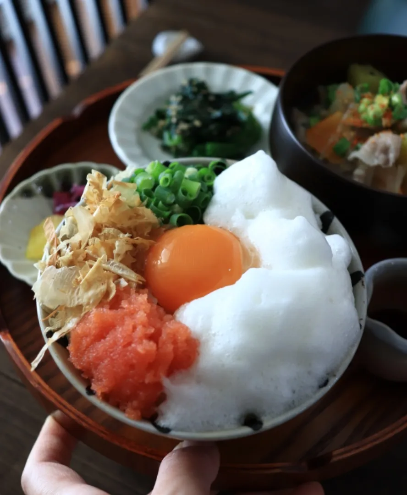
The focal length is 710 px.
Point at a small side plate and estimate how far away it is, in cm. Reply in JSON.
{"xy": [169, 85], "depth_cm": 48.2}
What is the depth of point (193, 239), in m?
0.331
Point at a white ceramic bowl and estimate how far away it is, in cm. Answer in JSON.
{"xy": [239, 430], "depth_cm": 30.0}
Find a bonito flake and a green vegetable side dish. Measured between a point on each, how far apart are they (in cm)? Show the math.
Bonito flake: pixel (92, 253), depth ≈ 31.8 cm
Green vegetable side dish: pixel (204, 123), depth ≈ 45.6 cm
Difference across the image ≈ 9.7 cm
Depth difference = 45.6 − 31.8 = 13.8 cm
Total distance = √(difference across the image² + depth difference²) = √(9.7² + 13.8²) = 16.9 cm
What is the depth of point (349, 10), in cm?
56.2
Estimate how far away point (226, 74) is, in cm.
48.8
